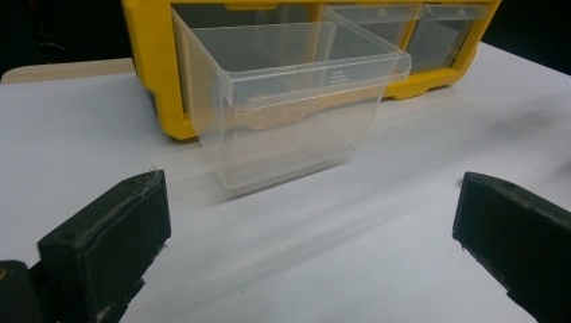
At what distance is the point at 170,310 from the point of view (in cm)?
15.1

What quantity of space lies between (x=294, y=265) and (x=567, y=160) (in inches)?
12.39

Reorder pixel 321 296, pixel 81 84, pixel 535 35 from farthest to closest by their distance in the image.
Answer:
1. pixel 535 35
2. pixel 81 84
3. pixel 321 296

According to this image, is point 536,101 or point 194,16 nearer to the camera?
point 194,16

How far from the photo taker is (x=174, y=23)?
0.188 m

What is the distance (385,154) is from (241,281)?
176 mm

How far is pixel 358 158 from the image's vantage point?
26.4cm

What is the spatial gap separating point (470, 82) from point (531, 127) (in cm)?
10.9

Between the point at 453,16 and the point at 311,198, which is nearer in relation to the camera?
the point at 311,198

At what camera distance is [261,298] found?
16.1 cm

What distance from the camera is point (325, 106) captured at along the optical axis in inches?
7.46

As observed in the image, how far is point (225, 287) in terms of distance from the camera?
16.3cm

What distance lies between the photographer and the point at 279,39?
24.1cm

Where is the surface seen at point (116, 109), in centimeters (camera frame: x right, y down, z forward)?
(-16.2, -5.0, 27.9)

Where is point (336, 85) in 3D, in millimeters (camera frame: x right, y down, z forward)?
(28, -42, 161)

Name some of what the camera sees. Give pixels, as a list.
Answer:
- clear drawer [290, 101]

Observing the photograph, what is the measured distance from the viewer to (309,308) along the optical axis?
160 mm

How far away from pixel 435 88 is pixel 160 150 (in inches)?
13.92
